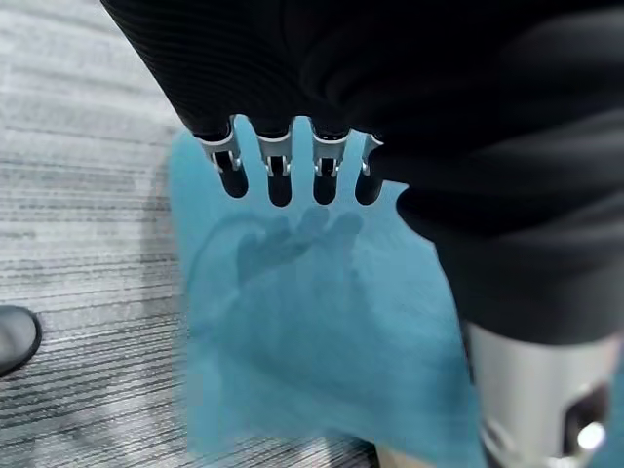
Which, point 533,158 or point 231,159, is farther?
point 231,159

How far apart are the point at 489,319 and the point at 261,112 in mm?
87

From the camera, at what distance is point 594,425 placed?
0.06m

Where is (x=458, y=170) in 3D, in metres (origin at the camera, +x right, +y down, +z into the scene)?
(0.026, -0.015, 0.056)

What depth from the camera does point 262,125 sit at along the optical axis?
130mm

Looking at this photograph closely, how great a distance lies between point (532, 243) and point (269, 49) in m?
0.07

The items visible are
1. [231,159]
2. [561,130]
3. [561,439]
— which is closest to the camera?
[561,130]

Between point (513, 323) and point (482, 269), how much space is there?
0.01 meters

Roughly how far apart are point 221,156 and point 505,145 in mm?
127

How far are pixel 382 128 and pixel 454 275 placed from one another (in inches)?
1.46

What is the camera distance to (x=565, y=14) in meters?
0.04

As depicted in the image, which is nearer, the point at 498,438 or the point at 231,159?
the point at 498,438

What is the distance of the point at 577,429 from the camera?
2.54 inches

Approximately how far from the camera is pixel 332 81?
63 mm

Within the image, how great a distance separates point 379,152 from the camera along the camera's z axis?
0.236 ft

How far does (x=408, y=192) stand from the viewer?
0.253ft

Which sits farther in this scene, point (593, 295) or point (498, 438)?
point (498, 438)

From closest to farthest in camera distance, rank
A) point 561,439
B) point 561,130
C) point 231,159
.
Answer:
point 561,130
point 561,439
point 231,159

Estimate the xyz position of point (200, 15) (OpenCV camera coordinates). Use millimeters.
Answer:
(-25, -50, 64)

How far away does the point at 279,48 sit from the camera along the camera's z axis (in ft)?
0.22

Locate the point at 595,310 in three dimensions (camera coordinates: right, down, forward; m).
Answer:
(0.051, 0.011, 0.056)

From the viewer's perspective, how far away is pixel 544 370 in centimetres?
6.3

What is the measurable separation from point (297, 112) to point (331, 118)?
1.6cm
